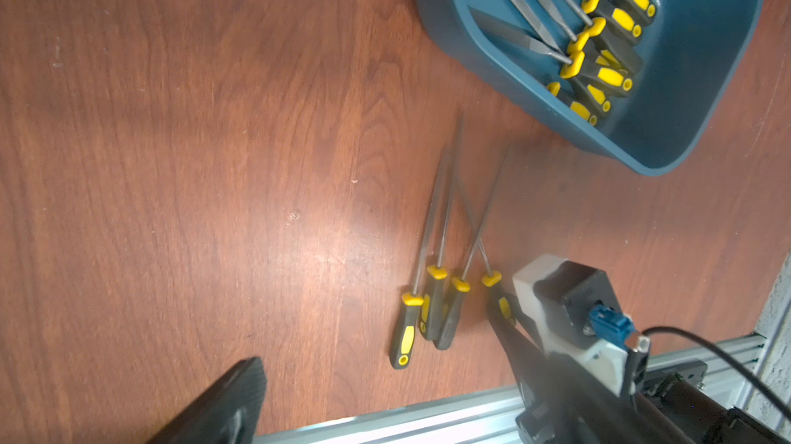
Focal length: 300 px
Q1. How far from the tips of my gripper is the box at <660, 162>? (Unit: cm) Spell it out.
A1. Twenty-five centimetres.

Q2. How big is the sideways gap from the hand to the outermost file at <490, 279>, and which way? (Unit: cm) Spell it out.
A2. Eight centimetres right.

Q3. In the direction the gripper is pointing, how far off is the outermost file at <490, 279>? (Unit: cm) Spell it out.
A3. Fifteen centimetres.

